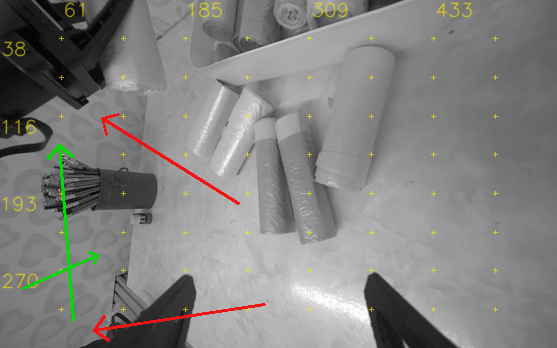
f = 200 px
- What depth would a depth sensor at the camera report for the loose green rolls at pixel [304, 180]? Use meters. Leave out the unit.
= 0.226
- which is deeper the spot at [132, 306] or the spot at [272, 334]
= spot at [132, 306]
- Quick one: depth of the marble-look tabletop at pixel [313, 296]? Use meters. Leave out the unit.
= 0.247
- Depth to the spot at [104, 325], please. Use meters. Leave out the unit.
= 0.612
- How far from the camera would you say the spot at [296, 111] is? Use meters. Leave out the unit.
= 0.288
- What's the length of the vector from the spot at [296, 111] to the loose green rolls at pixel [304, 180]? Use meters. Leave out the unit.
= 0.112
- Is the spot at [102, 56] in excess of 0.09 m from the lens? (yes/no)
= yes
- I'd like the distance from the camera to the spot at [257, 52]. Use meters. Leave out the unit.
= 0.238
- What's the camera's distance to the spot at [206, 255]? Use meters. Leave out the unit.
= 0.378
